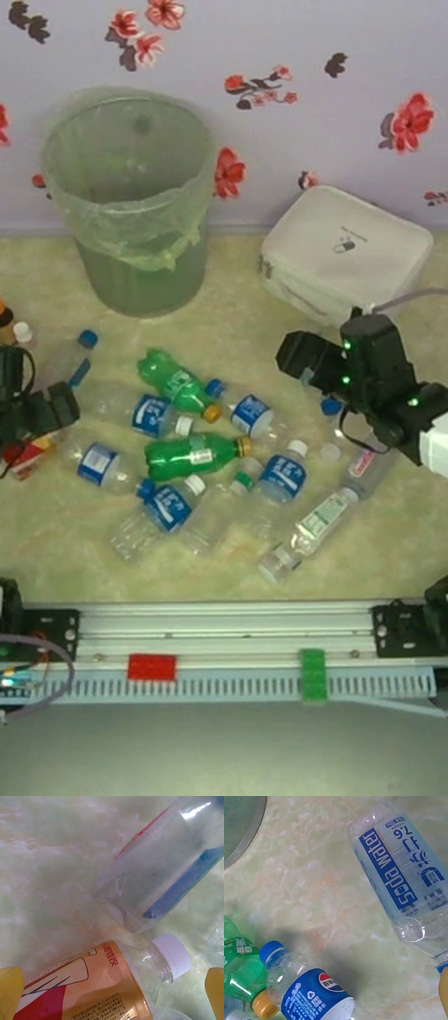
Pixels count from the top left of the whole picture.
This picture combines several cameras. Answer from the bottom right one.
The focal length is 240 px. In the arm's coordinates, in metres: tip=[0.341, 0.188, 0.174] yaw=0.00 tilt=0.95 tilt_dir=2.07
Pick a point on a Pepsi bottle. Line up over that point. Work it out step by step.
Pepsi bottle: at (311, 996)
Spot straight below the gripper: (418, 978)
Error right in the picture ≈ -0.078 m
Error up in the picture ≈ -0.012 m
Picture right, in the arm's axes = (cos(yaw), sin(yaw)) = (cos(0.00), sin(0.00)) = (1.000, 0.000)
Picture up, in the arm's axes = (-sin(yaw), cos(yaw)) = (0.000, 1.000)
Move = error right × picture right + error up × picture up = -0.078 × (1.000, 0.000) + (-0.012) × (0.000, 1.000) = (-0.078, -0.012) m
Target = tip + move = (0.341, 0.188) + (-0.078, -0.012) = (0.263, 0.176) m
Distance to move = √((-0.078)² + (-0.012)²) = 0.079 m
Lined up before moving (within 0.02 m)? 0.079 ≥ 0.02, so no
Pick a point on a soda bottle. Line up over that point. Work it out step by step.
Soda bottle: at (411, 880)
Spot straight below the gripper: (418, 978)
Error right in the picture ≈ 0.020 m (measured parallel to the ground, though from here the point appears left of the landing spot)
Error up in the picture ≈ 0.070 m
Picture right, in the arm's axes = (cos(yaw), sin(yaw)) = (cos(0.00), sin(0.00)) = (1.000, 0.000)
Picture up, in the arm's axes = (-sin(yaw), cos(yaw)) = (0.000, 1.000)
Move = error right × picture right + error up × picture up = 0.020 × (1.000, 0.000) + 0.070 × (0.000, 1.000) = (0.020, 0.070) m
Target = tip + move = (0.341, 0.188) + (0.020, 0.070) = (0.361, 0.258) m
Distance to move = √(0.020² + 0.070²) = 0.073 m
Lined up before moving (within 0.02 m)? 0.073 ≥ 0.02, so no
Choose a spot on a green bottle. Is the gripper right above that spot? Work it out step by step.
Green bottle: at (230, 958)
Spot straight below the gripper: (418, 978)
Error right in the picture ≈ -0.184 m
Error up in the picture ≈ 0.026 m
Picture right, in the arm's axes = (cos(yaw), sin(yaw)) = (cos(0.00), sin(0.00)) = (1.000, 0.000)
Picture up, in the arm's axes = (-sin(yaw), cos(yaw)) = (0.000, 1.000)
Move = error right × picture right + error up × picture up = -0.184 × (1.000, 0.000) + 0.026 × (0.000, 1.000) = (-0.184, 0.026) m
Target = tip + move = (0.341, 0.188) + (-0.184, 0.026) = (0.157, 0.214) m
Distance to move = √((-0.184)² + 0.026²) = 0.186 m
Lined up (within 0.02 m)? 0.186 ≥ 0.02, so no
